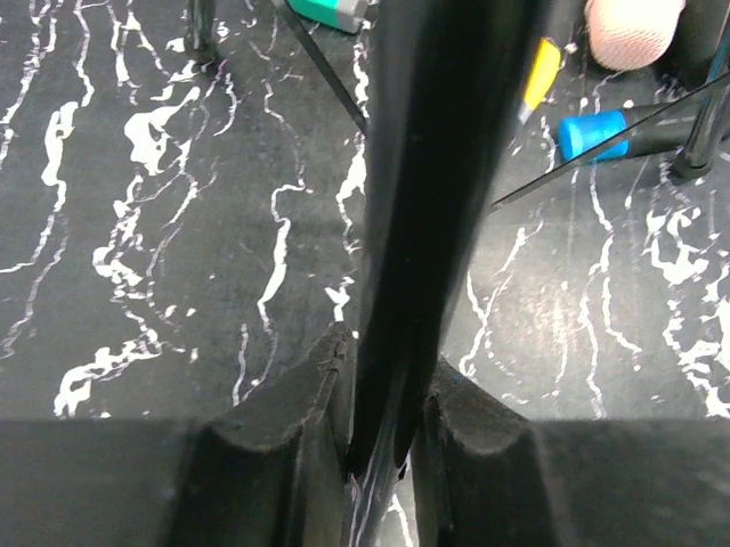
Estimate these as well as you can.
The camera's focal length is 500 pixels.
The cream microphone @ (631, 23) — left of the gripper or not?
No
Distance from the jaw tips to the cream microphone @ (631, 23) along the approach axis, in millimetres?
191 millimetres from the fingertips.
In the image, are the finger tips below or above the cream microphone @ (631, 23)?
In the image, the finger tips are below the cream microphone @ (631, 23).
